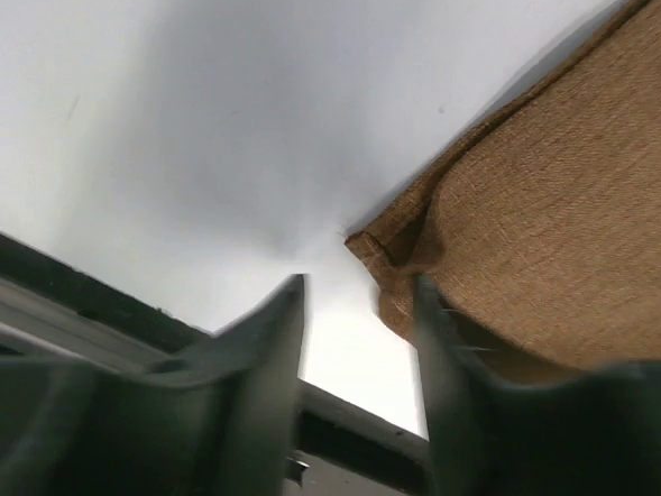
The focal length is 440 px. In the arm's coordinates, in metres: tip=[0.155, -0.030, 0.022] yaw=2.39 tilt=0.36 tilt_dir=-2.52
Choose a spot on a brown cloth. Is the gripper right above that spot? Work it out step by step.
Brown cloth: at (562, 226)
Going straight down, the gripper lands at: (352, 256)
Offset right in the picture ≈ 0.077 m
Offset up in the picture ≈ 0.009 m
Picture right, in the arm's axes = (cos(yaw), sin(yaw)) = (cos(2.39), sin(2.39)) = (-0.731, 0.683)
Picture up, in the arm's axes = (-sin(yaw), cos(yaw)) = (-0.683, -0.731)
Move = offset right × picture right + offset up × picture up = 0.077 × (-0.731, 0.683) + 0.009 × (-0.683, -0.731) = (-0.062, 0.046) m
Target = tip + move = (0.155, -0.030) + (-0.062, 0.046) = (0.093, 0.016) m
Distance to move = √((-0.062)² + 0.046²) = 0.077 m
Lined up (within 0.02 m)? 0.077 ≥ 0.02, so no
